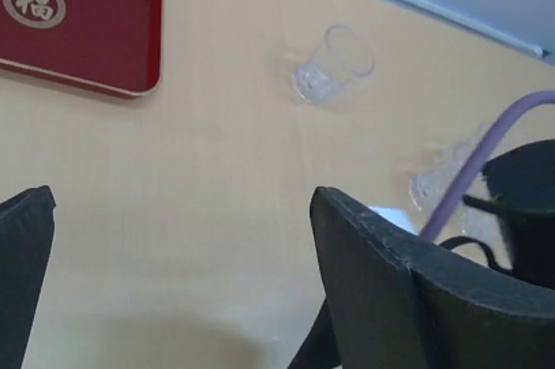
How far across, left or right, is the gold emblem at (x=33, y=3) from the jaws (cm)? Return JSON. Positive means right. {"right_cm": -14.7}
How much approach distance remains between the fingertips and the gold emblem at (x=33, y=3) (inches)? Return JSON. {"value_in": 12.6}
